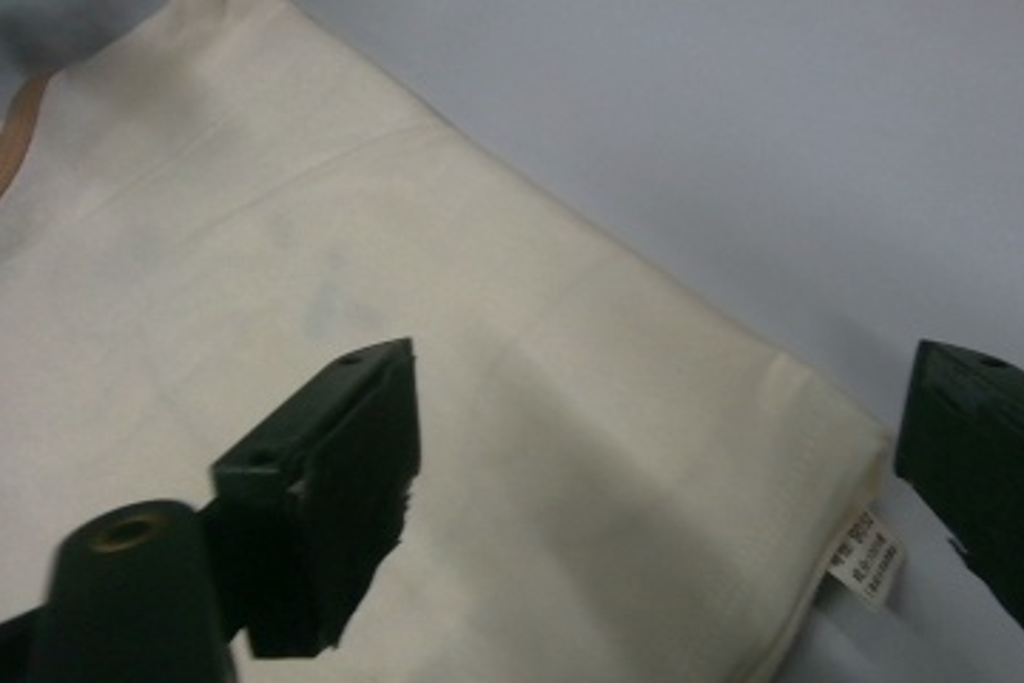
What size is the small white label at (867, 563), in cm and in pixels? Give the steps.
Real span ~ 1.3 cm
Opposite edges: (850, 587), (891, 532)
Apparent span = sqrt((891 - 850)**2 + (587 - 532)**2) = 69 px
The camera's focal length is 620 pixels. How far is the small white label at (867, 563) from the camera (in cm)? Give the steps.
Distance = focal length * real span / apparent span = 620 * 1.3 / 69 = 11.7 cm
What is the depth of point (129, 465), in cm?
14.6
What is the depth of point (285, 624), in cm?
6.6
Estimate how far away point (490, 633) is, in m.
0.12
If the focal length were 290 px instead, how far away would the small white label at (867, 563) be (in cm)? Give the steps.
Distance = focal length * real span / apparent span = 290 * 1.3 / 69 = 5.5 cm
